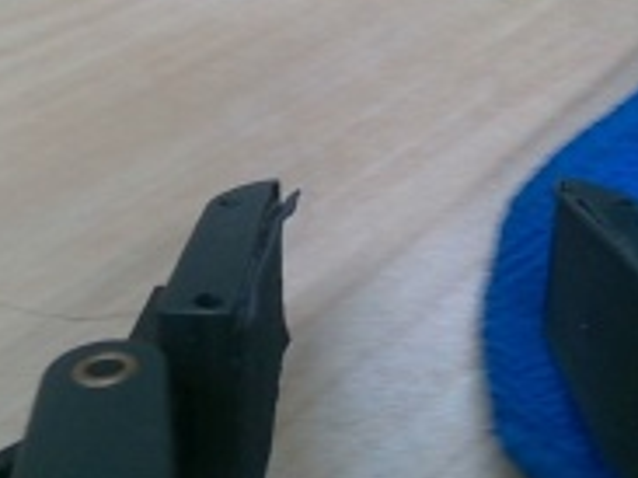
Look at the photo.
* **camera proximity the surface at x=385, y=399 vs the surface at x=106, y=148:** surface at x=385, y=399
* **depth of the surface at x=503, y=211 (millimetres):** 127
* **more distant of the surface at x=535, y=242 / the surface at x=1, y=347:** surface at x=1, y=347
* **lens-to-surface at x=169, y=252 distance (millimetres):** 130
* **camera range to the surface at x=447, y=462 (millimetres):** 112
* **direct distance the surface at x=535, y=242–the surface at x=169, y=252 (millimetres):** 61
